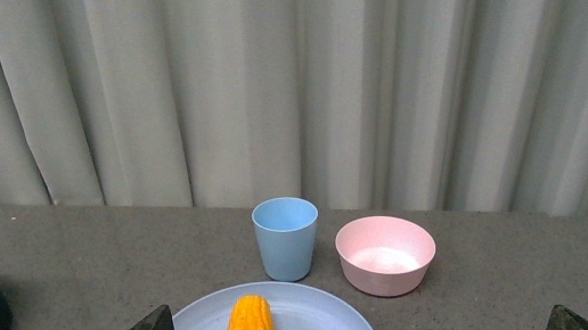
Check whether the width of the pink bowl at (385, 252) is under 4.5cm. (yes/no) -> no
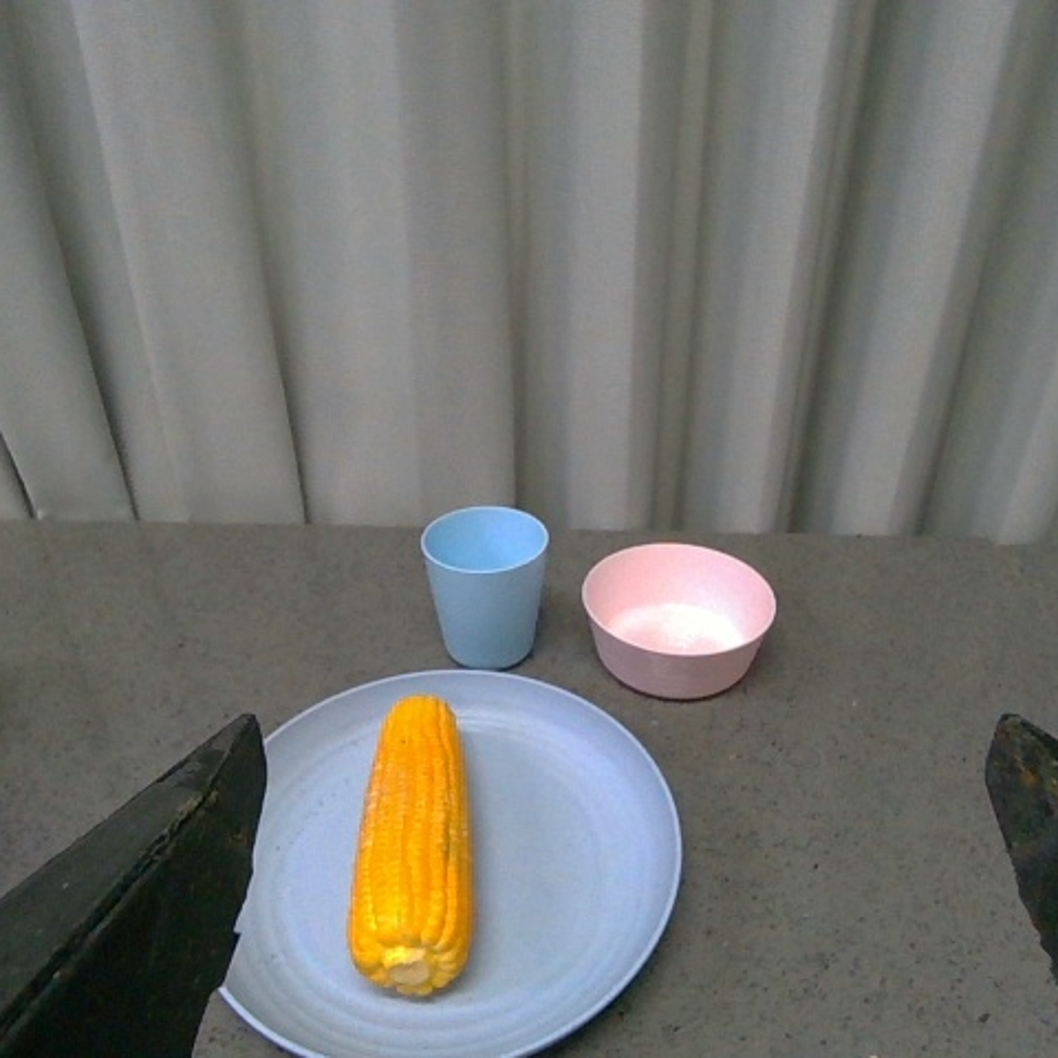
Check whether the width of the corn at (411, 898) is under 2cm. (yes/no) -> no
